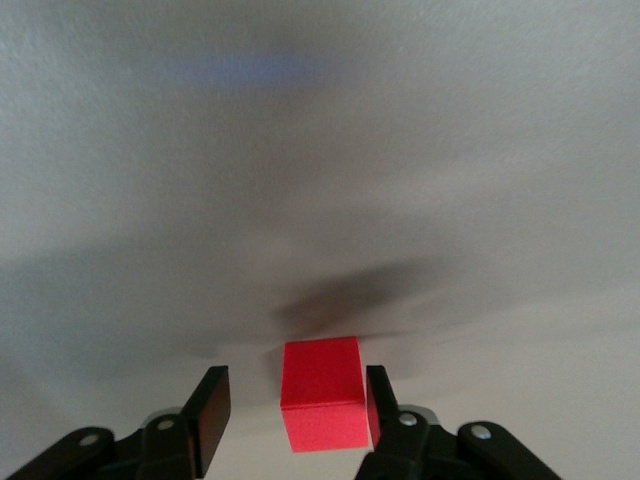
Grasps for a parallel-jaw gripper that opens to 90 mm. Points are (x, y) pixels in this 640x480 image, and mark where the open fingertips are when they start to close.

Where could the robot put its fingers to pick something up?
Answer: [[267, 377], [380, 368]]

